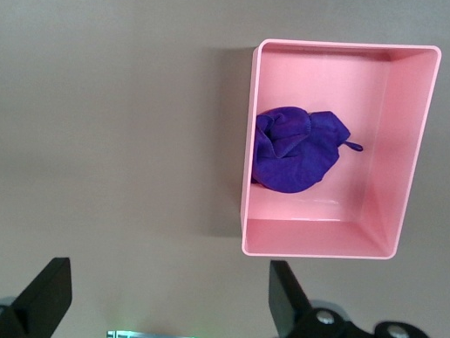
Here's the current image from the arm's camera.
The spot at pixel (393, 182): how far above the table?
Approx. 63 millimeters
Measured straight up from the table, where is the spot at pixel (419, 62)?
Approx. 66 millimeters
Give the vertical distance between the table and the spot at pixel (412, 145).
Approx. 87 millimeters
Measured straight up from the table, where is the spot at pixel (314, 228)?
Approx. 26 millimeters
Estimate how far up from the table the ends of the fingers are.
Approx. 412 millimeters
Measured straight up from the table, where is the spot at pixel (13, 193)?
Approx. 0 millimeters
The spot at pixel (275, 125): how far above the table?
Approx. 37 millimeters
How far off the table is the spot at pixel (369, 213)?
Approx. 20 millimeters
